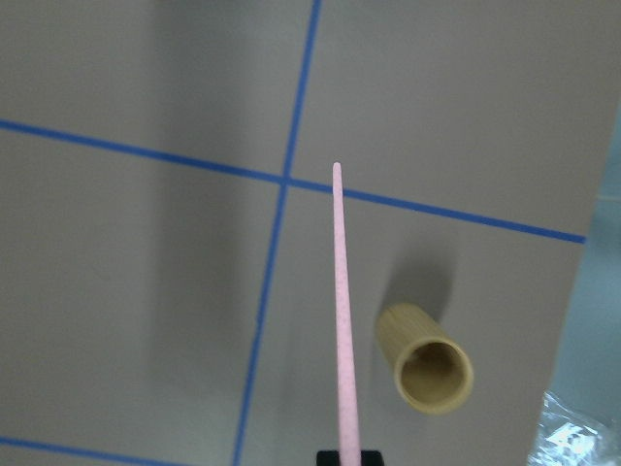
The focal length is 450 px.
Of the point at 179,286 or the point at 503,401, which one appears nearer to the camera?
the point at 179,286

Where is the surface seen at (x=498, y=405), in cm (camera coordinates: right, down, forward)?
(24.0, 22.3, 57.6)

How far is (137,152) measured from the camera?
52.0 centimetres

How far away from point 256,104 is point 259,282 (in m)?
0.210

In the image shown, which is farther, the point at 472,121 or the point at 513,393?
the point at 513,393

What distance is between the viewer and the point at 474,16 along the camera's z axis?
0.516m

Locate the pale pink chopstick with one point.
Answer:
[341,310]

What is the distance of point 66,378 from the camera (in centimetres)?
54.6

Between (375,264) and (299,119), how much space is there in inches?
7.69

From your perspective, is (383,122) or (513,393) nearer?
(383,122)

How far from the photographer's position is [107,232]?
0.529 m

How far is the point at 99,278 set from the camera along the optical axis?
53.5 centimetres

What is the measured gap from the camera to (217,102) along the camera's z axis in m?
0.515

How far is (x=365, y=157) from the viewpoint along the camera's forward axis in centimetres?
53.1

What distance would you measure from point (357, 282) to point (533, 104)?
297 millimetres

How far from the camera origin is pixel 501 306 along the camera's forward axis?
0.562 m

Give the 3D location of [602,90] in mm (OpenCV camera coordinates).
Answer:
(347, -168, 534)

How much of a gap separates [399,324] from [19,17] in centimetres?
54.6

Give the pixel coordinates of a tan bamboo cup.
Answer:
(428, 361)
